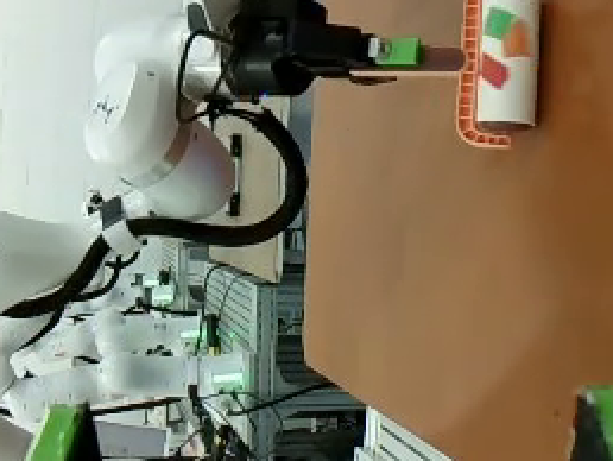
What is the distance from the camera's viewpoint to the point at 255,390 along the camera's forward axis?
2397mm

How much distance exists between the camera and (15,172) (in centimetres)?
359.4

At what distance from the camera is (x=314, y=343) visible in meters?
1.334

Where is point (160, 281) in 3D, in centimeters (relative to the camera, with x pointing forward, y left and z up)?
(301.7, 51.8, -18.2)

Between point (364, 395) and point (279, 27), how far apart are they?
553mm

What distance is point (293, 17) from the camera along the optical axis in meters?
0.717

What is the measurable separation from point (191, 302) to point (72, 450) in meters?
2.920

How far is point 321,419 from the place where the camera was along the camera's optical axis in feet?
7.985

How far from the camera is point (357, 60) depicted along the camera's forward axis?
70.2 centimetres

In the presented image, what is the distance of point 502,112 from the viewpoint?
0.657 metres

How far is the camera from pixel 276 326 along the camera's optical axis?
2.413m

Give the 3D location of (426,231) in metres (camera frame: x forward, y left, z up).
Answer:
(0.942, -0.132, -0.002)

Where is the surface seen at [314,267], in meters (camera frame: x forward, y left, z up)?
(1.367, -0.013, -0.059)

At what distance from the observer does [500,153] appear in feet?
2.490

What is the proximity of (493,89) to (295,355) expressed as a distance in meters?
1.843
